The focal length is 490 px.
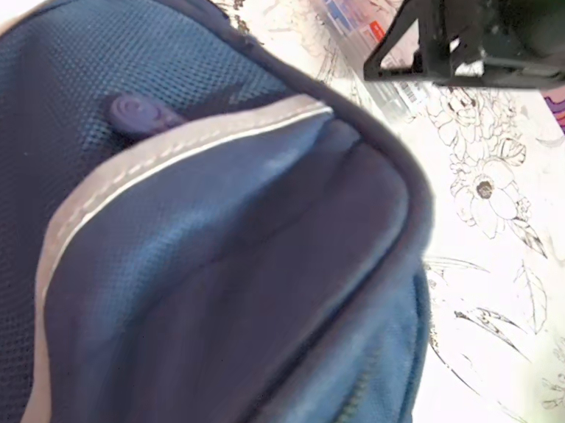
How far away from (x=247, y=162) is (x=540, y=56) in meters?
0.324

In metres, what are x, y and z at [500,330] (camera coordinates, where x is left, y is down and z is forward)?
(-0.161, 0.091, 0.466)

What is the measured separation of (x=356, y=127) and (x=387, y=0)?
0.457m

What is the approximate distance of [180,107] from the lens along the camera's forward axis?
0.439ft

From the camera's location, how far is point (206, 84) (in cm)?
14.0

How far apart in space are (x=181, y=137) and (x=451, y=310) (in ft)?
1.228

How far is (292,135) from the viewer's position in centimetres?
10.4

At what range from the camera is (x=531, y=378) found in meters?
0.470

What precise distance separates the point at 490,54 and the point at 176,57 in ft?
0.867

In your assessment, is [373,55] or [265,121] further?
[373,55]

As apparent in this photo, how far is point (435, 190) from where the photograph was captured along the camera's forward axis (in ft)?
1.553

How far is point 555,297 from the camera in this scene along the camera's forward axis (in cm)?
52.9

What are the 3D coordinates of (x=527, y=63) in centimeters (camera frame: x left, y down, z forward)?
(-13.6, -8.1, 37.3)

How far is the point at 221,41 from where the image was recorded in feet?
0.493

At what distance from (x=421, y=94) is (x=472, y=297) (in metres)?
0.170

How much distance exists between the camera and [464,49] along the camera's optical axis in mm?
367

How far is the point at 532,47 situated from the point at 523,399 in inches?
9.67

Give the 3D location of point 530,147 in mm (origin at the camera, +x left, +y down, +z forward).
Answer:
(-222, -54, 592)

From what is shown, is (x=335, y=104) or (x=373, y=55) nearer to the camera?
(x=335, y=104)

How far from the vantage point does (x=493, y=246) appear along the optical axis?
0.498 m
